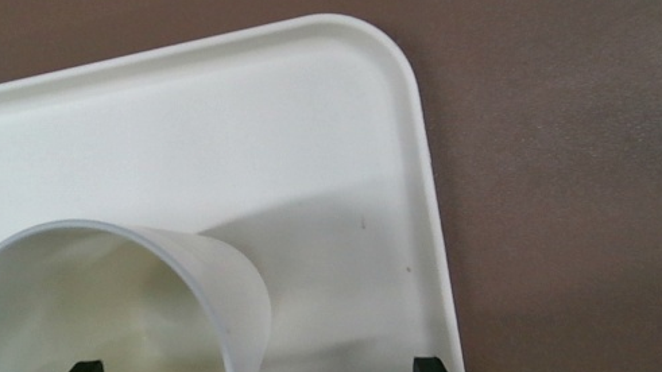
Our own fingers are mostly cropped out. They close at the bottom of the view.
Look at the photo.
[INFO] depth reading for the cup at pixel <103, 337>: 181 mm.
[INFO] jaw tip to the bare tray at pixel <264, 121> distance: 87 mm.
[INFO] hand lateral shift for the cup at pixel <103, 337>: Left by 55 mm.
[INFO] tool-frame up/down offset to the cup at pixel <103, 337>: Up by 2 mm.
